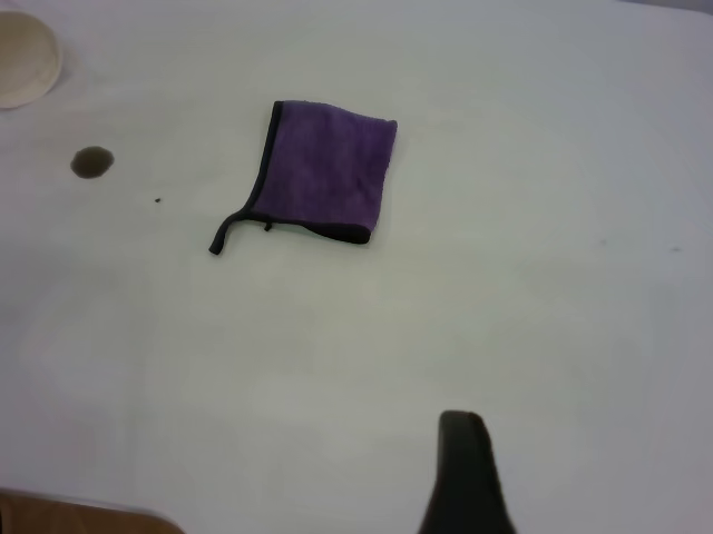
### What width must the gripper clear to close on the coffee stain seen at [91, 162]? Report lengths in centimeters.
To fit around the coffee stain seen at [91, 162], the fingers should spread 3.6 centimeters.

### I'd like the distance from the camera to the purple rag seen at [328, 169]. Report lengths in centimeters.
From the lens, the purple rag seen at [328, 169] is about 57.3 centimeters away.

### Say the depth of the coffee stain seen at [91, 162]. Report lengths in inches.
The distance between the lens and the coffee stain seen at [91, 162] is 23.1 inches.

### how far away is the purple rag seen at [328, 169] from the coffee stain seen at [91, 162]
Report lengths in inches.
As the crow flies, the coffee stain seen at [91, 162] to the purple rag seen at [328, 169] is 8.0 inches.

